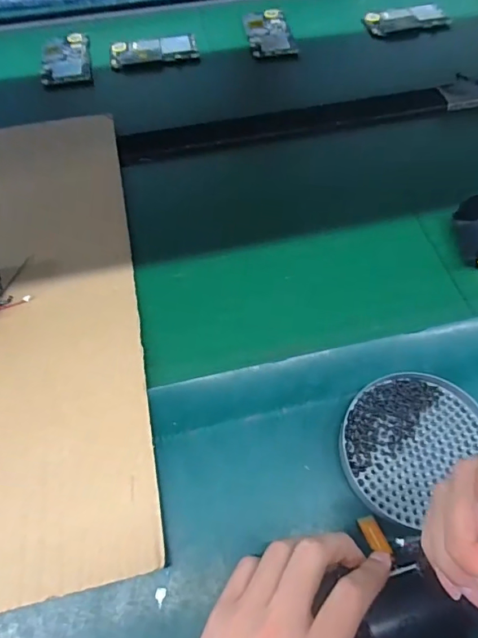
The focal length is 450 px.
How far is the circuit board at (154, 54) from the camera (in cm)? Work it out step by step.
Opposite edges: (110, 57), (197, 46)
Physical span ~ 12.7 cm
Apparent span = sqrt((197 - 110)**2 + (57 - 46)**2) = 88 px
Distance = focal length * physical span / apparent span = 450 * 12.7 / 88 = 64.9 cm
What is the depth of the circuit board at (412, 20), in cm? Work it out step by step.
Opposite edges: (364, 26), (447, 15)
Physical span ~ 12.9 cm
Apparent span = sqrt((447 - 364)**2 + (26 - 15)**2) = 84 px
Distance = focal length * physical span / apparent span = 450 * 12.9 / 84 = 69.1 cm
